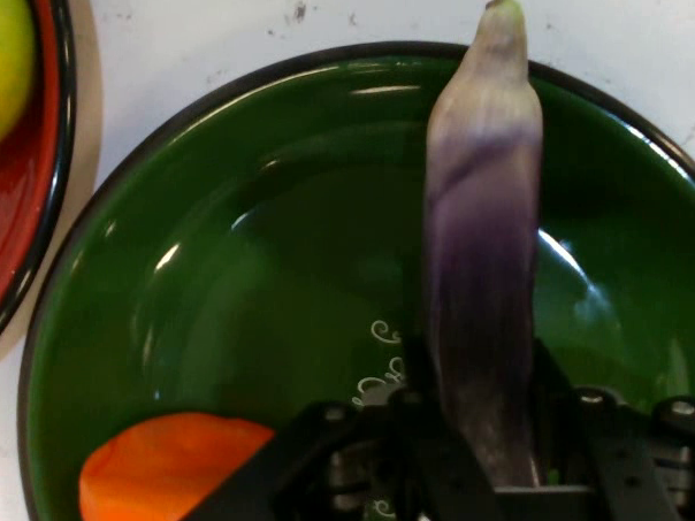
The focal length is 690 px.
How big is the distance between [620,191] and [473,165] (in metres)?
0.073

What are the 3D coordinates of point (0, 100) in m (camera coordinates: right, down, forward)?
(-0.097, -0.045, 0.197)

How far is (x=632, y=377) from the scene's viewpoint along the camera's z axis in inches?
8.78

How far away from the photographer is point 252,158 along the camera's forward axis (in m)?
0.220

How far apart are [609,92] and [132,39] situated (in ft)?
0.517

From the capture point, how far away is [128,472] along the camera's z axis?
18.9 cm

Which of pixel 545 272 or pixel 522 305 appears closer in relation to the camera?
pixel 522 305

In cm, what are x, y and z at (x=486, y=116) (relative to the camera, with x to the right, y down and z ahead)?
(3.1, -3.2, 15.5)

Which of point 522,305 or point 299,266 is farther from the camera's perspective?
point 299,266

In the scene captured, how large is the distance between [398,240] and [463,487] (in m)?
0.133

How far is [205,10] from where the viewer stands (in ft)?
0.764

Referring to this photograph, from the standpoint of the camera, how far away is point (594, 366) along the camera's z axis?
0.225m

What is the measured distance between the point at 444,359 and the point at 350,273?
77 mm

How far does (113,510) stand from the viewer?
179 millimetres

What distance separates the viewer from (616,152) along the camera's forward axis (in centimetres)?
19.9

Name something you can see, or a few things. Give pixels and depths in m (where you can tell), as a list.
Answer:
- yellow-green rounded fruit (0,61): 0.191 m
- red plate (24,208)

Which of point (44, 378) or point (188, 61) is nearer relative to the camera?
point (44, 378)

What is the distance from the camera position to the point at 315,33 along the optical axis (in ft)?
0.757
